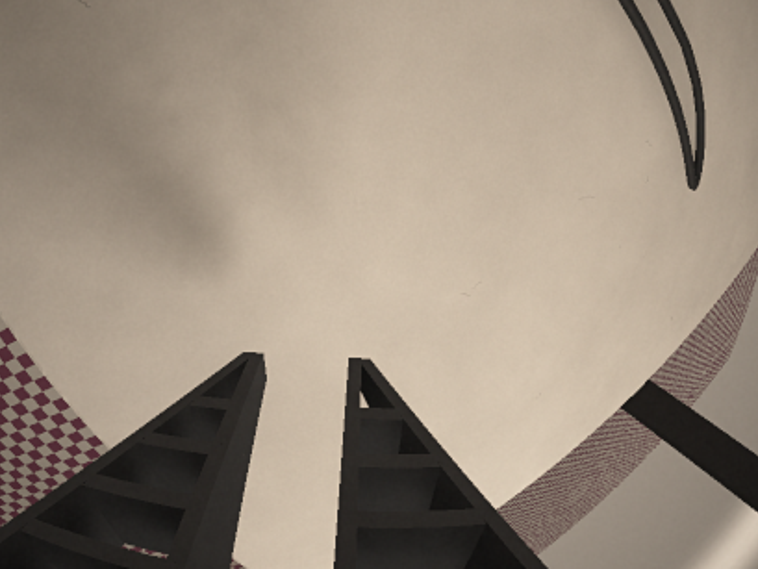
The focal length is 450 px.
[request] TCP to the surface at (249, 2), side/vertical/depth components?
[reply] 10 mm left / 66 mm up / 19 mm forward
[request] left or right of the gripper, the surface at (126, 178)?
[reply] left
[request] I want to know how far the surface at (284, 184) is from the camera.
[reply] 89 mm
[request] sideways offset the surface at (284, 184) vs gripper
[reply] 5 mm left
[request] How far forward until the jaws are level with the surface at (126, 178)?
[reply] 6 mm
